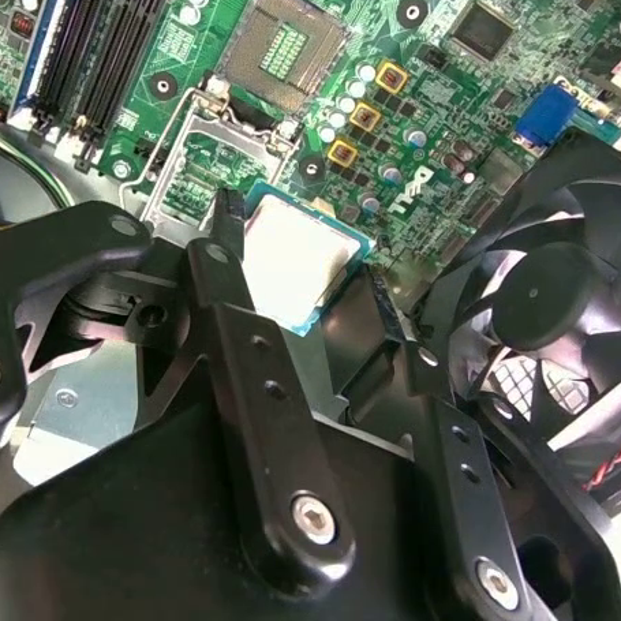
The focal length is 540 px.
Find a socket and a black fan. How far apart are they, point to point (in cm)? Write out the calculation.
Socket: pixel (288, 48), depth ≈ 22.0 cm
Black fan: pixel (583, 294), depth ≈ 15.4 cm
Offset in the image plane ≈ 12.8 cm
Depth offset = 22.0 − 15.4 = 6.6 cm
Straight-line distance = √(offset in the image plane² + depth offset²) = √(12.8² + 6.6²) = 14.4 cm
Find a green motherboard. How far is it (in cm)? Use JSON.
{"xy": [416, 75], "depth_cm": 22.7}
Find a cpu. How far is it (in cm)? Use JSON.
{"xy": [298, 261], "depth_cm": 15.0}
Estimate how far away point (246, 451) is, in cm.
6.8
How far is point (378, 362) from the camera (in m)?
0.126
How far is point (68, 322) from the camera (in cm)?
10.3
